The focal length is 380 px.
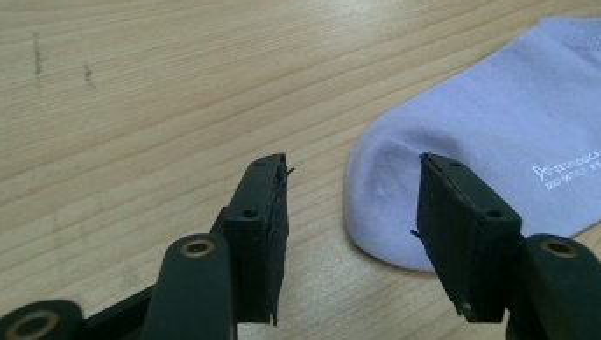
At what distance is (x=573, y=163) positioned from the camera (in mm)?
147

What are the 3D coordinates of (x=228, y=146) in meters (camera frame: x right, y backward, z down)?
(-0.029, -0.157, -0.010)

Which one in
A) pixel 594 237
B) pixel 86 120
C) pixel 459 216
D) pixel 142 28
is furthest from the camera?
pixel 142 28

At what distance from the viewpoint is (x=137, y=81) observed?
175 millimetres

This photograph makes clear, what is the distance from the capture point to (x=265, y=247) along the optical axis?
74 millimetres

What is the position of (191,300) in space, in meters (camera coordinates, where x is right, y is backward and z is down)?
(-0.016, -0.058, 0.020)

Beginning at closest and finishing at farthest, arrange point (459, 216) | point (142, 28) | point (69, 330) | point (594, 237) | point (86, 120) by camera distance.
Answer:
1. point (69, 330)
2. point (459, 216)
3. point (594, 237)
4. point (86, 120)
5. point (142, 28)

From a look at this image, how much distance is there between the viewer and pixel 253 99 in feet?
0.556

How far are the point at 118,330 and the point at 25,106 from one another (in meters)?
0.148

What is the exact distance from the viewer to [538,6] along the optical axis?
7.89 inches

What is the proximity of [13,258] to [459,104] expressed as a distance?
182 mm

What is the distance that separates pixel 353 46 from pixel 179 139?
0.307 feet

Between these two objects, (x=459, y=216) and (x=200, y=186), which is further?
(x=200, y=186)

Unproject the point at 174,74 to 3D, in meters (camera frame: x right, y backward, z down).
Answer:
(-0.058, -0.177, -0.044)

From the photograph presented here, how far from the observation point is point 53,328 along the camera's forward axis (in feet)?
0.182

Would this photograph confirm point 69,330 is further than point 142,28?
No

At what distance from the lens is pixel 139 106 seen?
16.8cm

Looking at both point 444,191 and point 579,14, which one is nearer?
point 444,191

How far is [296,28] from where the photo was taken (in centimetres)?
19.1

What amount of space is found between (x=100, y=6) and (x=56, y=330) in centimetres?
19.4

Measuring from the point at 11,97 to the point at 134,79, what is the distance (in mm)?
53

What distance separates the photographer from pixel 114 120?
0.539 feet
